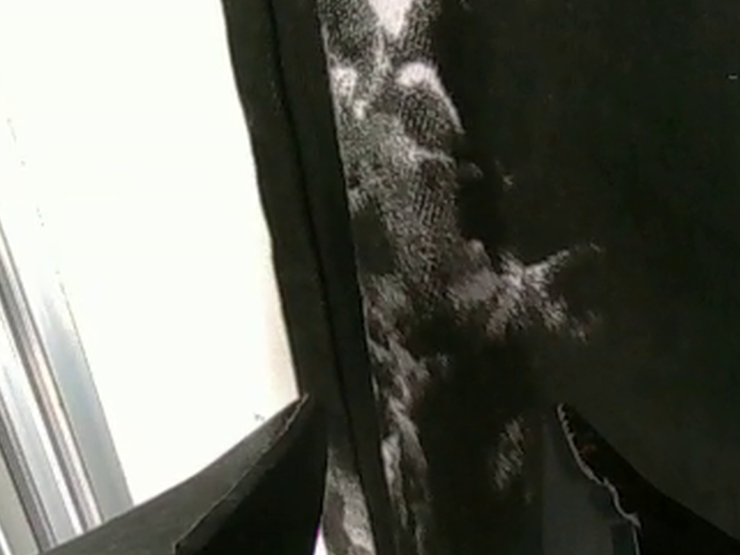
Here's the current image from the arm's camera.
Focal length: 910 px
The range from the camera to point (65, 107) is 19.6 cm.
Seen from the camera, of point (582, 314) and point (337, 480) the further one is point (337, 480).
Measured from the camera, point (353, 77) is 15.5 cm away.
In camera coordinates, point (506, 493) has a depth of 17.0 cm.
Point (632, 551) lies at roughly 8.3 cm from the camera.
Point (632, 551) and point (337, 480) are 11.6 cm apart.
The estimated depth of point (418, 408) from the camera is 16.9 cm.
